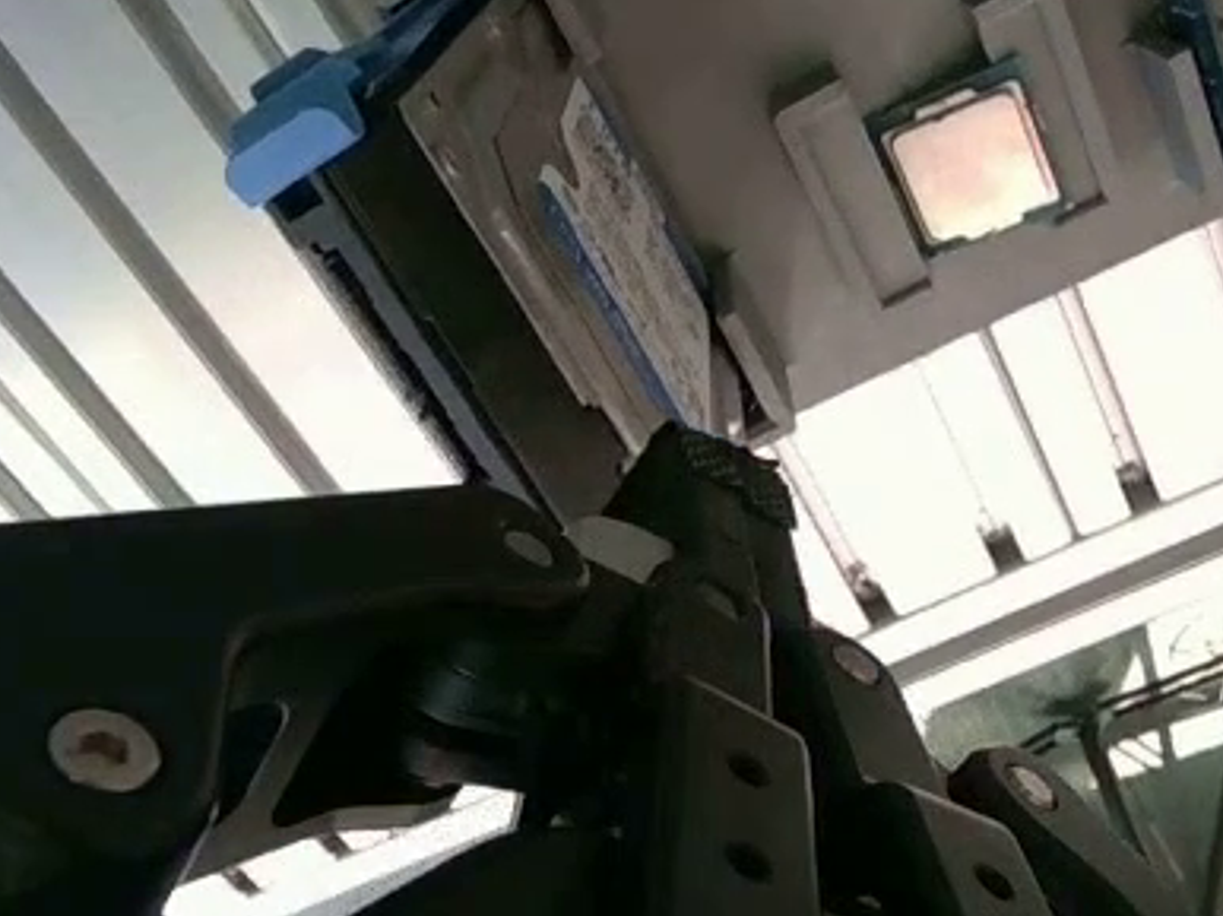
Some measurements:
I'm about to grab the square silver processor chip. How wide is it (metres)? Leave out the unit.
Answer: 0.031
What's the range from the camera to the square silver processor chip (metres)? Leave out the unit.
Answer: 0.284
